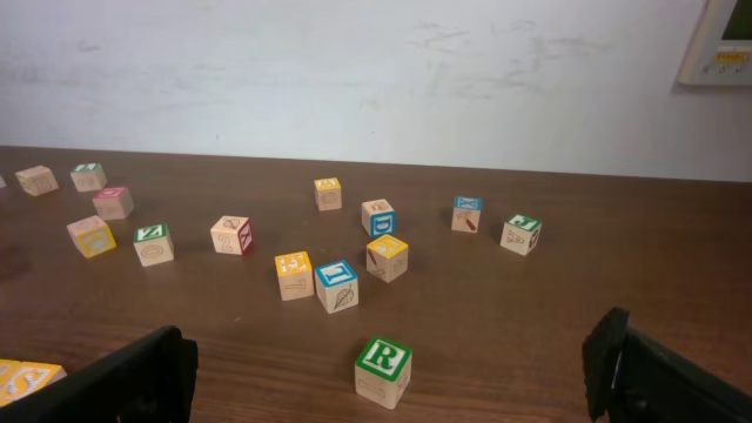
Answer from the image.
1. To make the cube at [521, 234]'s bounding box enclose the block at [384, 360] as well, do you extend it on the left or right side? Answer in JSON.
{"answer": "left"}
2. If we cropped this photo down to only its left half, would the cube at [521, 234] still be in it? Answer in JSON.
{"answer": "no"}
